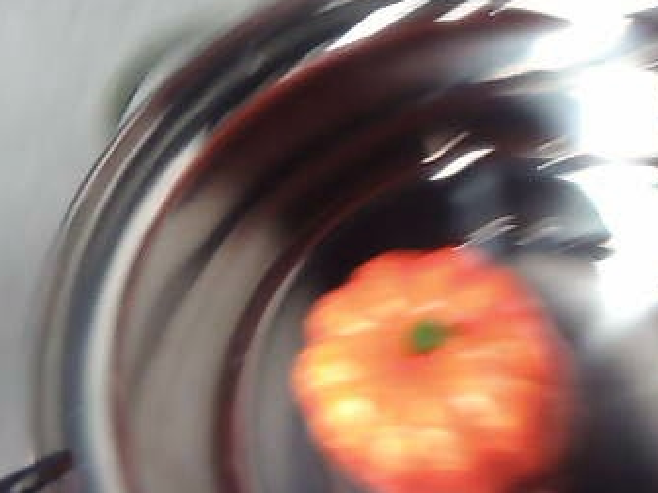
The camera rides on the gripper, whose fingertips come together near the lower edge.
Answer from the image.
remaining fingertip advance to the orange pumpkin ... 10.2 cm
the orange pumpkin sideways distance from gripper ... right by 1.2 cm
